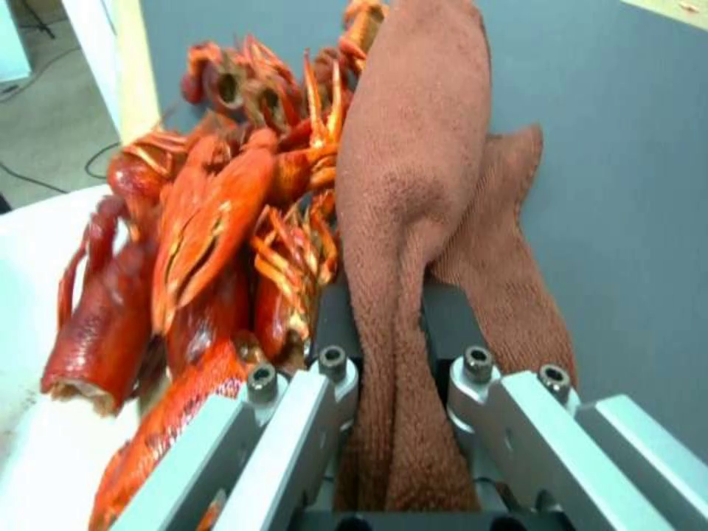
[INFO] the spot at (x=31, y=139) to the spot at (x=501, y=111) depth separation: 60.4 in
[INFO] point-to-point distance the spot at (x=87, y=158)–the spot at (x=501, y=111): 78.5 in
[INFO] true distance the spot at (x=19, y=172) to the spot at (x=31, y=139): 9.3 in
